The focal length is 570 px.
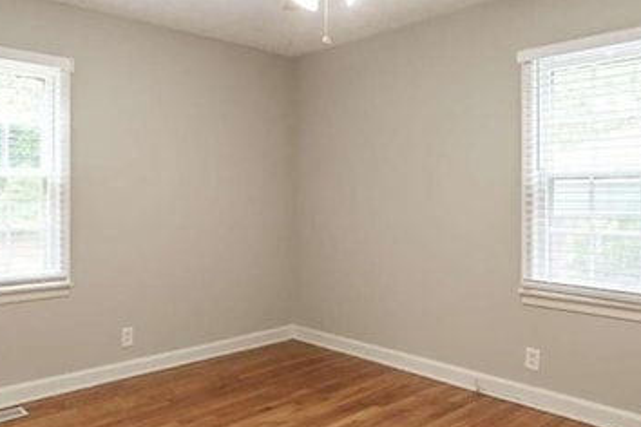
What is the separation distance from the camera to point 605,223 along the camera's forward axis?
10.8ft

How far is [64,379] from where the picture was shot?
3.52m

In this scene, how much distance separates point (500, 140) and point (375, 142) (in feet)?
3.33

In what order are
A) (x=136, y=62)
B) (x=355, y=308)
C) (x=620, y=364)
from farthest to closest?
(x=355, y=308)
(x=136, y=62)
(x=620, y=364)

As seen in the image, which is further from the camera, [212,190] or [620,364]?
[212,190]

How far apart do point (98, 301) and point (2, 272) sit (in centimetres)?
66

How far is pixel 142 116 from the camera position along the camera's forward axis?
3.90 m

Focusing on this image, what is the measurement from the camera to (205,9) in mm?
3685

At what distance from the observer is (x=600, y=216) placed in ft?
10.9

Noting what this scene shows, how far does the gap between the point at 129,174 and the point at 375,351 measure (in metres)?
2.28

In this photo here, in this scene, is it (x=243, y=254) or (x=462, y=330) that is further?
(x=243, y=254)

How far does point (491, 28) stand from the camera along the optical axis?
3698mm

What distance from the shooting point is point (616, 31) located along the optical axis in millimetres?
3179

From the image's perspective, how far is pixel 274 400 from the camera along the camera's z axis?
140 inches

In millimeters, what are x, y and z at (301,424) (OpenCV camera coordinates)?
(-118, 1175, 3201)

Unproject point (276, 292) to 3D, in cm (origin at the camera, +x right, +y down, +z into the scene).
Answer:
(-40, 68, 492)

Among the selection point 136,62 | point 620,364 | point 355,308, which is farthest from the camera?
point 355,308

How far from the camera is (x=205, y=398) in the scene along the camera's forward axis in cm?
352

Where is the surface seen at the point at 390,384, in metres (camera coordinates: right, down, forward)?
(0.45, 1.15, 3.91)

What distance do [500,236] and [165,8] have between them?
8.60 ft

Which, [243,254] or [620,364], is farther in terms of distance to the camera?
[243,254]

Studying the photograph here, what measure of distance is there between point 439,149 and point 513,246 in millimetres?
829

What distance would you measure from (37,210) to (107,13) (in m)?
1.41
